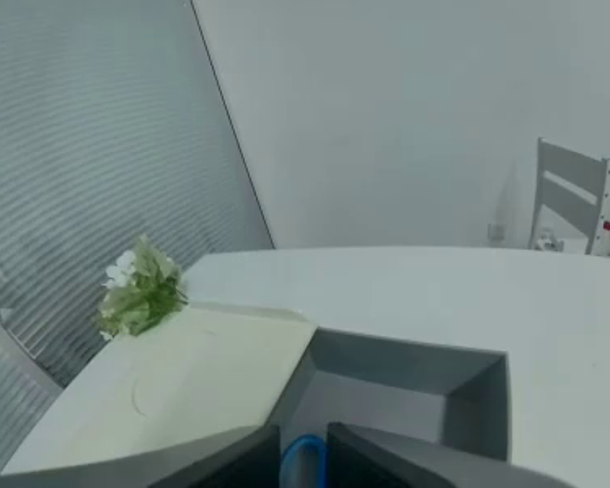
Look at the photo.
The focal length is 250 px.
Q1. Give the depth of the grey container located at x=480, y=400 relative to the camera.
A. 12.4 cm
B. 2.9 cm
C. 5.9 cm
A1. A.

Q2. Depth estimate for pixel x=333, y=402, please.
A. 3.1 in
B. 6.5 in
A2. B.

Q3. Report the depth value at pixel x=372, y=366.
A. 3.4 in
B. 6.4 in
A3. B.

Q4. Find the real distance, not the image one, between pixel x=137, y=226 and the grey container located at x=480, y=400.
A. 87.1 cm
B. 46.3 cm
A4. A.

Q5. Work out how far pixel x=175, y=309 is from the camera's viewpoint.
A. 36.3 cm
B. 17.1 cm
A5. A.

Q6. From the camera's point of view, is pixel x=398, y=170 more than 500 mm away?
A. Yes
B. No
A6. A.

